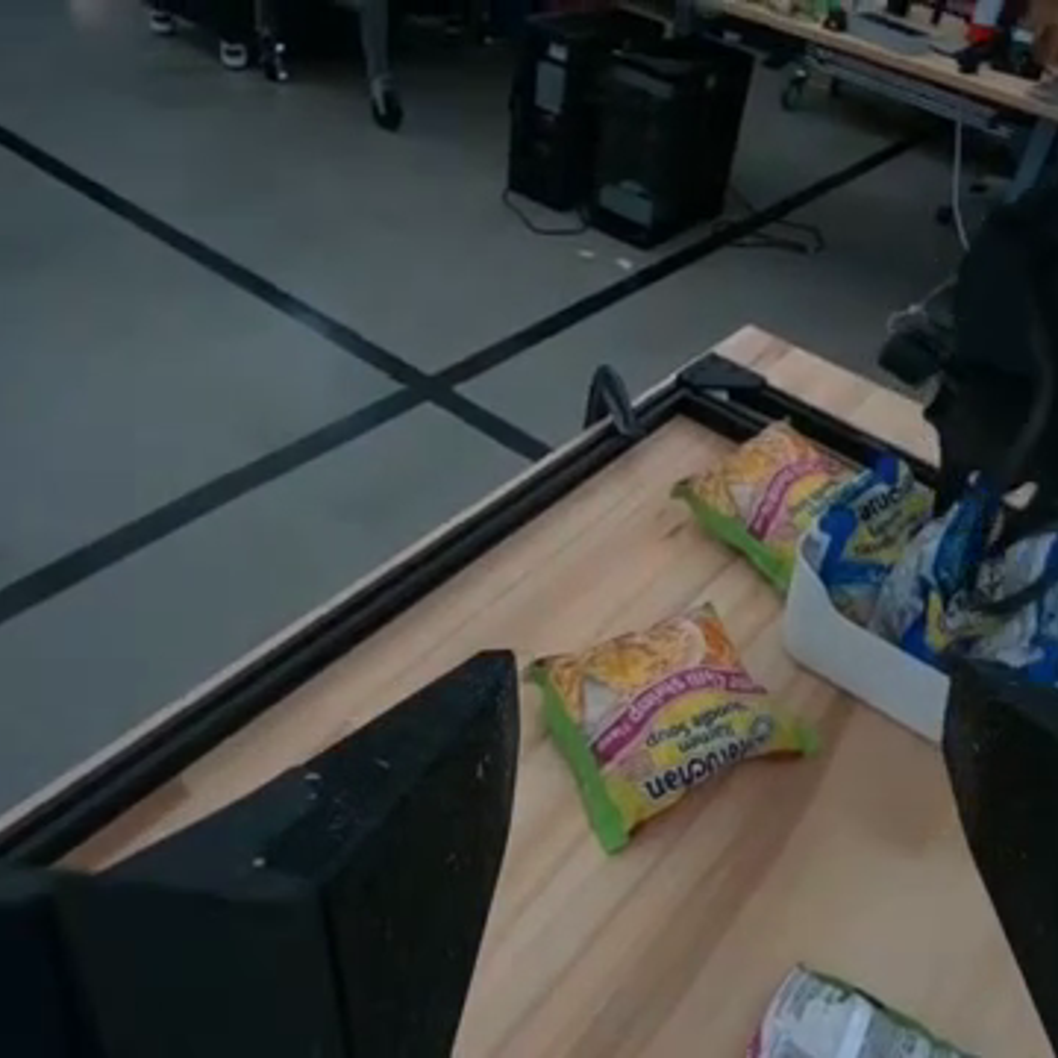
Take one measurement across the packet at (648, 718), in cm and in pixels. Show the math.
Actual size ~ 11.4 cm
Edges: (567, 760), (742, 670)
Size in pixels = sqrt((742 - 567)**2 + (760 - 670)**2) = 197 px
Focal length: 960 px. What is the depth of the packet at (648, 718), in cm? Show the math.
Distance from the camera = focal length * actual size / size in pixels = 960 * 11.4 / 197 = 55.6 cm
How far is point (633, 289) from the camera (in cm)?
290.4
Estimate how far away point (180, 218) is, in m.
2.736
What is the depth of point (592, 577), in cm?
66.1
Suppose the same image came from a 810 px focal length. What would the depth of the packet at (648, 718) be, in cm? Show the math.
Distance from the camera = focal length * actual size / size in pixels = 810 * 11.4 / 197 = 46.9 cm
